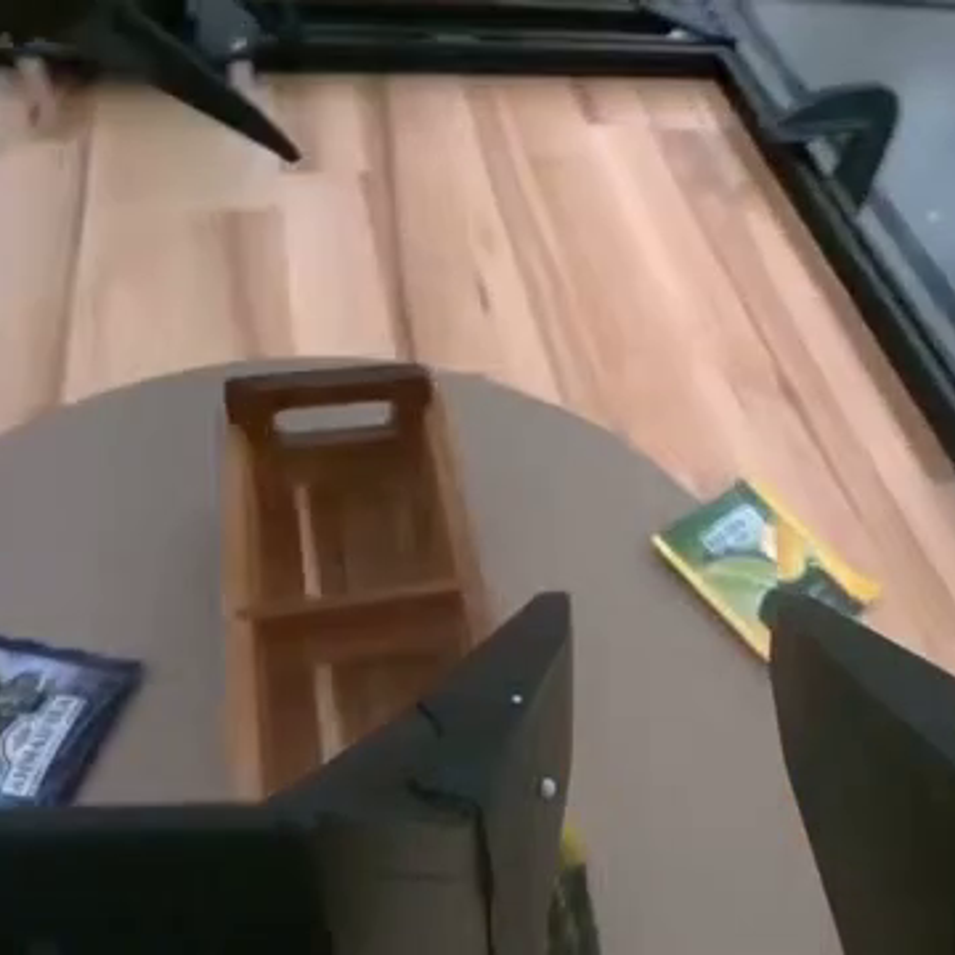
Laterally, the wooden tray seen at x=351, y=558 lies away from the gripper tips by 0.105 metres to the left.
The separation between the fingertips and the yellow-green tea packet measures 0.249 metres.
Projected onto the approach axis, the distance from the fingertips to the wooden tray comes to 0.192 metres.
